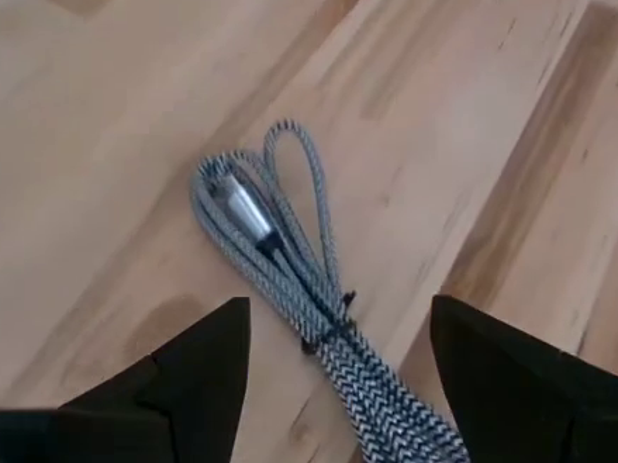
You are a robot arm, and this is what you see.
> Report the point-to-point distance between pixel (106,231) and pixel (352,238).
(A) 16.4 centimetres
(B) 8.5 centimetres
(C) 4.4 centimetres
(B) 8.5 centimetres
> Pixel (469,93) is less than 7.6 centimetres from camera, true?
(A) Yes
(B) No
(B) No
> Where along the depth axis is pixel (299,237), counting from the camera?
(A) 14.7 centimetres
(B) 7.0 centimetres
(A) 14.7 centimetres
